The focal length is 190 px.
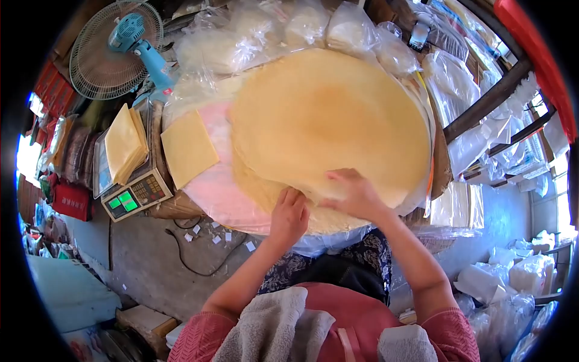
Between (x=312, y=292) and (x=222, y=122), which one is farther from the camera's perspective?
(x=222, y=122)

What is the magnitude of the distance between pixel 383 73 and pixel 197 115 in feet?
2.089

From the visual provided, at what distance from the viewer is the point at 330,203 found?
0.350 meters

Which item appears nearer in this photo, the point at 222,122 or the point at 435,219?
the point at 222,122

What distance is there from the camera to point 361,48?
48.8cm

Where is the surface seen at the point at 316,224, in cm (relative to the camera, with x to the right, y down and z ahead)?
(3.8, 9.3, 42.3)

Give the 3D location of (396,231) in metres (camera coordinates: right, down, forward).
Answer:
(0.174, 0.086, 0.297)

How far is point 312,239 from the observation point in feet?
1.439

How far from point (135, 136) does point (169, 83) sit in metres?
0.273

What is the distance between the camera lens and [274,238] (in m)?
0.346

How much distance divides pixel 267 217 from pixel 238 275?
0.483ft

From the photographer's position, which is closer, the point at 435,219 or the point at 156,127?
the point at 156,127

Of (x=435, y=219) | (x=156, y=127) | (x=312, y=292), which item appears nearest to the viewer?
(x=312, y=292)

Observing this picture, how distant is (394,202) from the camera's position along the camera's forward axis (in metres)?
0.443

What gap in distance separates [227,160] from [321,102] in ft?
0.976

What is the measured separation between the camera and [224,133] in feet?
1.447

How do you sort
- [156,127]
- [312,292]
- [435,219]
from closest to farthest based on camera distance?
[312,292], [156,127], [435,219]

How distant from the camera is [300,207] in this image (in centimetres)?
35.9

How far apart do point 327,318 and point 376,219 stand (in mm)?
189

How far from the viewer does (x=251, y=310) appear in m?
0.221

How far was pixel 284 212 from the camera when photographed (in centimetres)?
35.2

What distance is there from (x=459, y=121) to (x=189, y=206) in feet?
2.723

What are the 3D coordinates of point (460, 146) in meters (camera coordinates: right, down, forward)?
(0.505, -0.120, 0.414)
